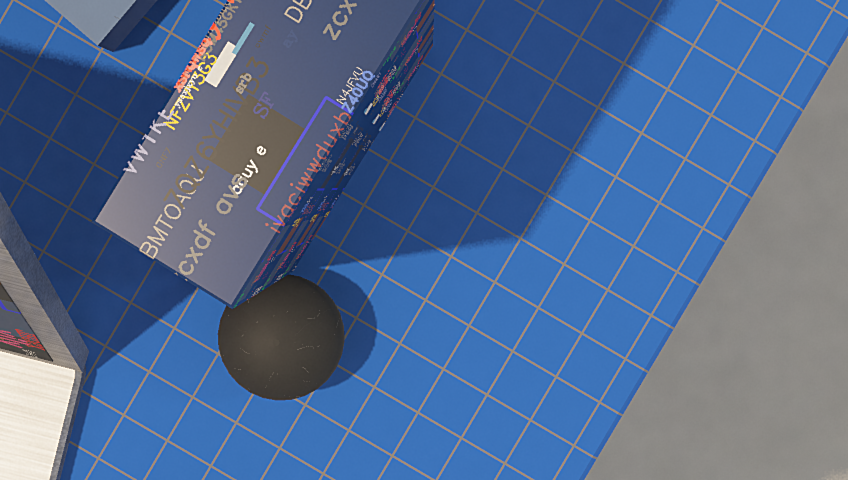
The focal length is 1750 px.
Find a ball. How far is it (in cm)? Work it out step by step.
Pixel: (282, 339)
Edges: (227, 369), (339, 313)
Span in the image = sqrt((339 - 227)^2 + (369 - 313)^2) = 125 px
Physical span ≈ 4.2 cm
Distance = focal length * physical span / span in the image = 1750 * 4.2 / 125 = 58.8 cm
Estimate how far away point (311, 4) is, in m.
0.422
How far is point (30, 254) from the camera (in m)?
0.477
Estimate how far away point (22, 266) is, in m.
0.471
